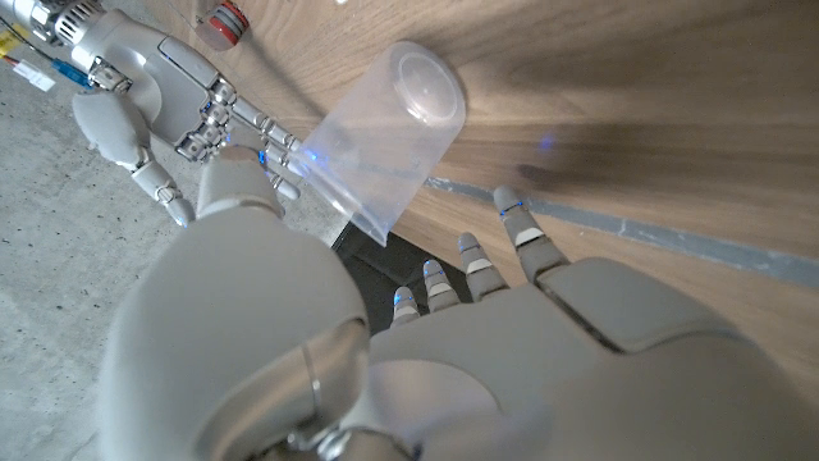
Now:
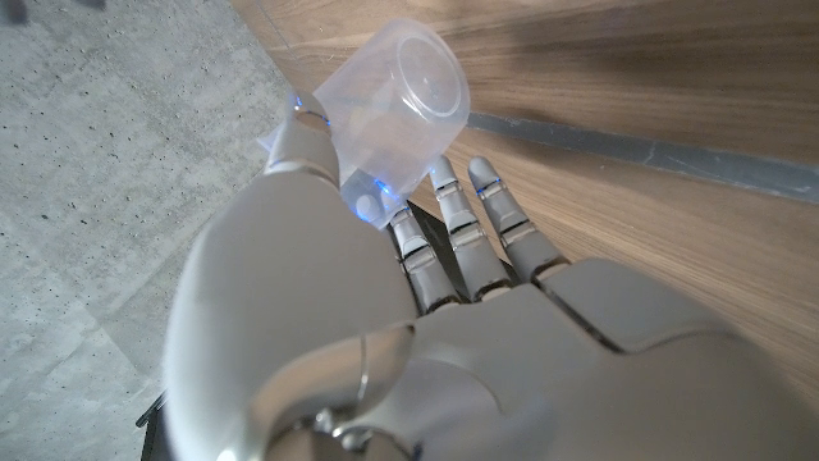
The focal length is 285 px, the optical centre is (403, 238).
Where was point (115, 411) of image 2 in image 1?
out of view
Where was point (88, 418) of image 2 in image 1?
out of view
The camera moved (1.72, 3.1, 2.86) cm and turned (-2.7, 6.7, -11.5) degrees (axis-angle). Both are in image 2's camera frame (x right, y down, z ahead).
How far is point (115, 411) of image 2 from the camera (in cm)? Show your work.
Same point in image 1: out of view, so can't triangulate
Depth by eye ≈ 83.9 cm
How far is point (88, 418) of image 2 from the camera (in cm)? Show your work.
Same point in image 1: out of view, so can't triangulate
Depth by eye ≈ 80.7 cm
